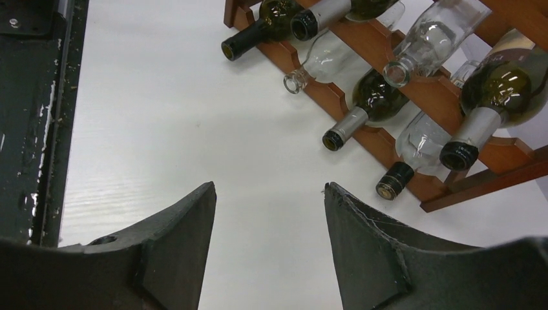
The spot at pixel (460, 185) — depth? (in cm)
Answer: 34.5 centimetres, roughly.
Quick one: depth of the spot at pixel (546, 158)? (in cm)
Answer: 25.7 centimetres, roughly.
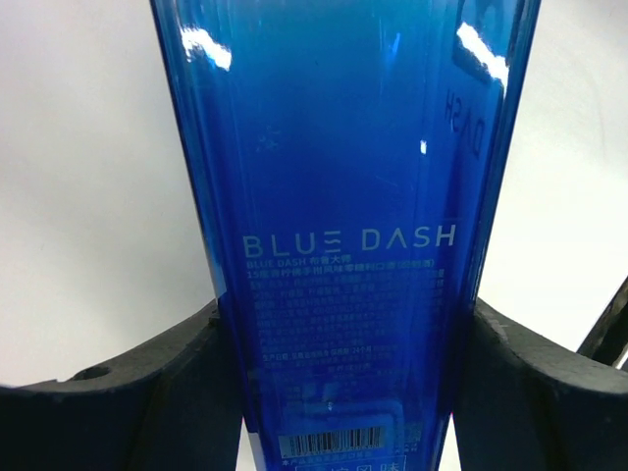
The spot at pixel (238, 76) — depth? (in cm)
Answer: 7.7 centimetres, roughly.
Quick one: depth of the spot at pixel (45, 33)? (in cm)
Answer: 21.2 centimetres, roughly.
